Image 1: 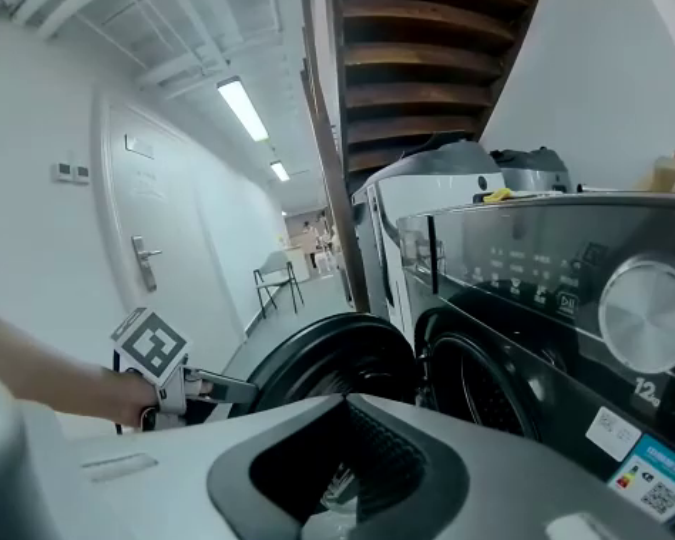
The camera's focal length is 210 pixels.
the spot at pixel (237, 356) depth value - 1.76m
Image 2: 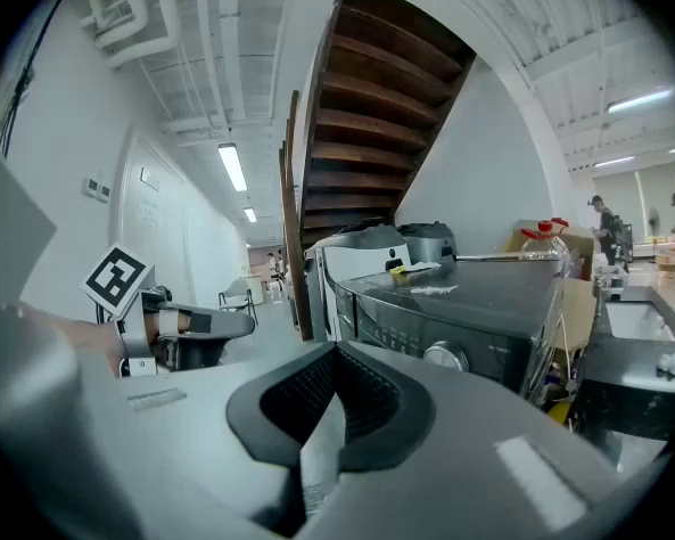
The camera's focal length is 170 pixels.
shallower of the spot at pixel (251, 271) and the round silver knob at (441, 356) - the round silver knob at (441, 356)
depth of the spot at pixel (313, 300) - 1.21m
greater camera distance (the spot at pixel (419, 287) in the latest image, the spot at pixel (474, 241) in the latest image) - the spot at pixel (474, 241) in the latest image
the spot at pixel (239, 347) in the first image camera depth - 1.94m
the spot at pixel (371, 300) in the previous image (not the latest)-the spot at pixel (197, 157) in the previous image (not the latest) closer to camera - the spot at pixel (371, 300) in the previous image (not the latest)
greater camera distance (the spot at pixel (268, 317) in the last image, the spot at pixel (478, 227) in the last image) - the spot at pixel (268, 317) in the last image
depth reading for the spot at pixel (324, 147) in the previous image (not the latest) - 1.67m
